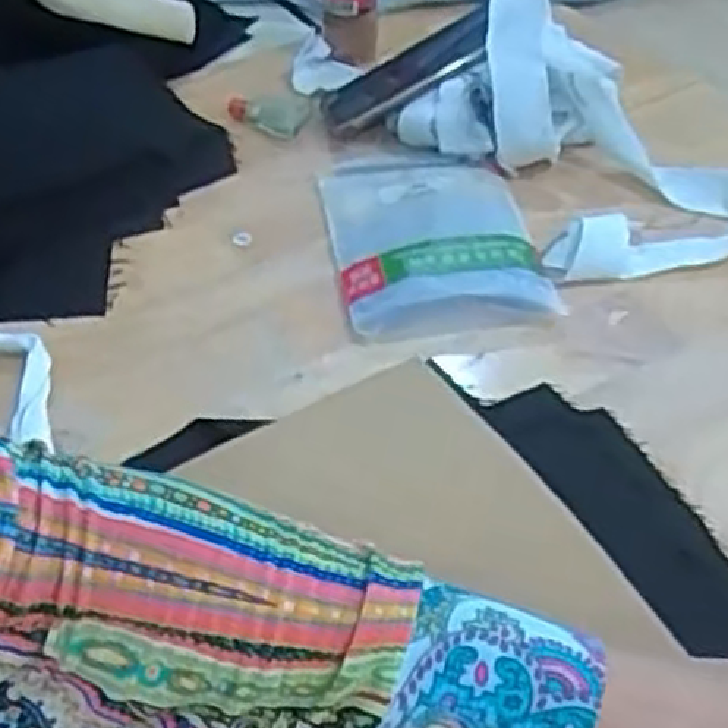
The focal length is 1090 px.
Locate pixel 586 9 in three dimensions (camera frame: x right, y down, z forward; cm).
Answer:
(17.4, -28.0, 87.9)

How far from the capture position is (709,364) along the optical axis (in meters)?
0.577

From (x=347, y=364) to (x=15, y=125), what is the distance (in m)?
0.319

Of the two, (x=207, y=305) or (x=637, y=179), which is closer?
(x=207, y=305)

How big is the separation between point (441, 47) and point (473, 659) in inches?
23.10

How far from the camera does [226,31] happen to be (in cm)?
91.1

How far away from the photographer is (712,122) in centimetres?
74.7

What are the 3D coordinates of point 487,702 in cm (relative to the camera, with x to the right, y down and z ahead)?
(3.7, 10.4, 34.0)

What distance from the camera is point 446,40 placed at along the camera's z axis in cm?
81.9

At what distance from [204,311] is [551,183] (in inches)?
9.43

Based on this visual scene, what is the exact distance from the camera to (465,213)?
649 mm

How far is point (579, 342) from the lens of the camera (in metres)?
0.588

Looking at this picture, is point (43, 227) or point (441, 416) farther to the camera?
point (43, 227)

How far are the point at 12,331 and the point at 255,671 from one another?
0.328 metres

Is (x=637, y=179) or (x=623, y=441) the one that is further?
(x=637, y=179)

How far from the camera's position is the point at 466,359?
58.6cm

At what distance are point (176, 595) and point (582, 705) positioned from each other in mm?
128

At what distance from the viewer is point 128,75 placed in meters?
0.777

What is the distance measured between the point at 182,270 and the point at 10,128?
18.3 centimetres

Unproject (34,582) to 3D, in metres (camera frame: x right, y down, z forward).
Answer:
(-0.105, 0.069, 0.338)

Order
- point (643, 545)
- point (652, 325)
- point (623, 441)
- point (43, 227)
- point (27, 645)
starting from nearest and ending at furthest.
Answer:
point (27, 645) < point (643, 545) < point (623, 441) < point (652, 325) < point (43, 227)

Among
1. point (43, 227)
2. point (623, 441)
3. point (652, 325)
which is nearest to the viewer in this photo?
point (623, 441)

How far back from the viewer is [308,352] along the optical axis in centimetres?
58.9
